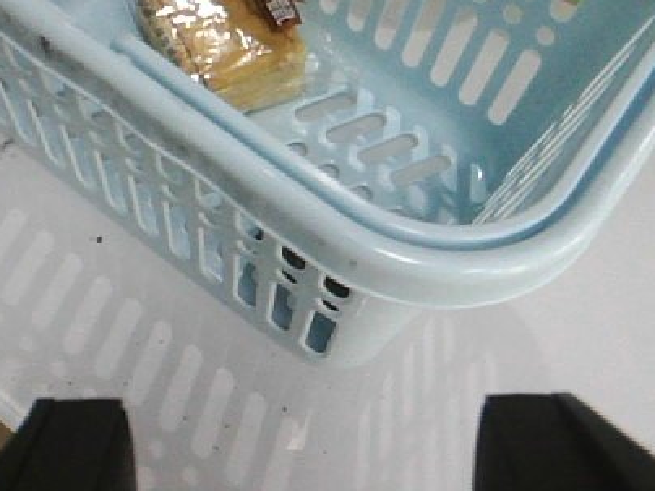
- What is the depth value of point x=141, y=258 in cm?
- About 39.9 centimetres.
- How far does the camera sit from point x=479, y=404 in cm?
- About 39.7 centimetres.
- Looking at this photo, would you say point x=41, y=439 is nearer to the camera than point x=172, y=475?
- Yes.
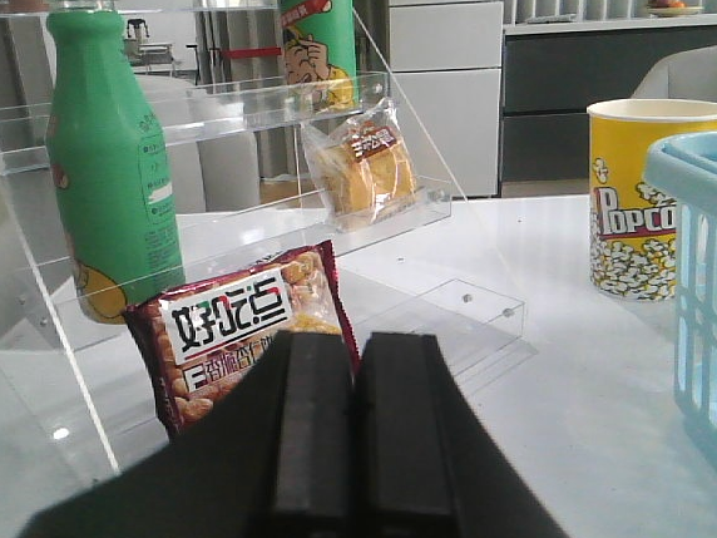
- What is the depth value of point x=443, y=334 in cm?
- About 55.7 centimetres.
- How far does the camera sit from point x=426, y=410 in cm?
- About 8.9 centimetres.
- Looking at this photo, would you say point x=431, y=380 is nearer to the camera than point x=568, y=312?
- Yes.
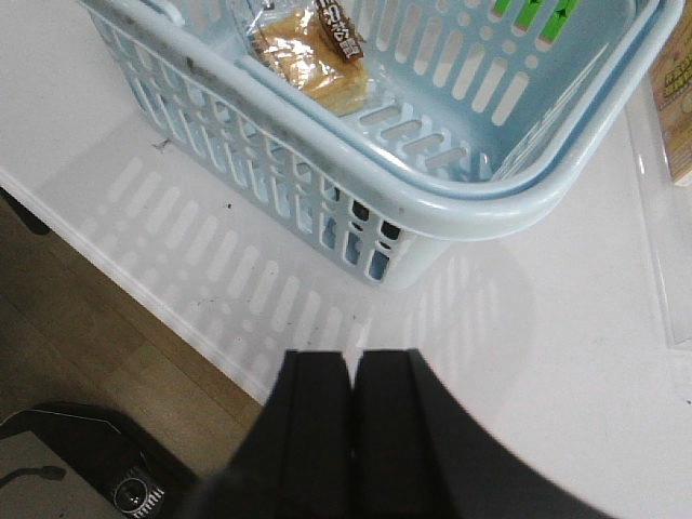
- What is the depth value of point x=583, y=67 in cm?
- About 32.2 centimetres.
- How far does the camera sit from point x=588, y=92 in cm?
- About 23.9 centimetres.
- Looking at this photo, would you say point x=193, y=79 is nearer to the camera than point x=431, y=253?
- Yes.
